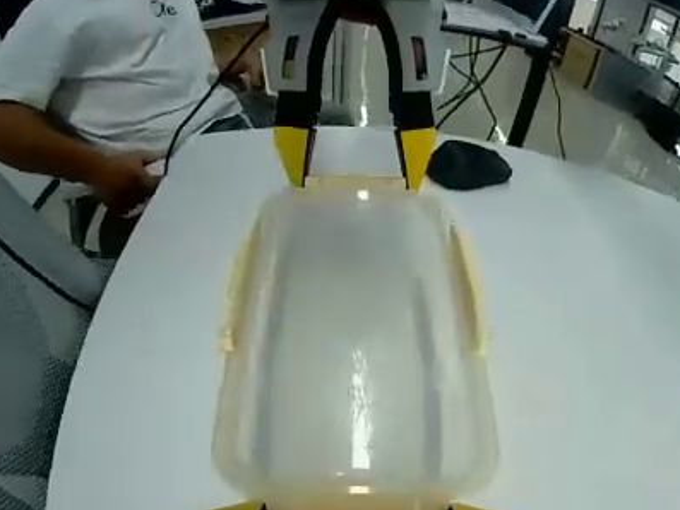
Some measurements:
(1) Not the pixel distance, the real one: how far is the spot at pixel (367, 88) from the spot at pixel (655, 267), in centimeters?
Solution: Approx. 244.2cm.
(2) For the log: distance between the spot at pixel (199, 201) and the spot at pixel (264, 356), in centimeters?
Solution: Approx. 20.2cm.
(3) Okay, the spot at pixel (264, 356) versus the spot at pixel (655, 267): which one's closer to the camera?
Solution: The spot at pixel (264, 356).
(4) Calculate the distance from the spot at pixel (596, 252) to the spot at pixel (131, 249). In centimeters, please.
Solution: Approx. 46.1cm.
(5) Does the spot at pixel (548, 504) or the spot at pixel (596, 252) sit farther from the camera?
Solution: The spot at pixel (596, 252).
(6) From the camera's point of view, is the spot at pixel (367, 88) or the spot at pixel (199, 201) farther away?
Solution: The spot at pixel (367, 88).
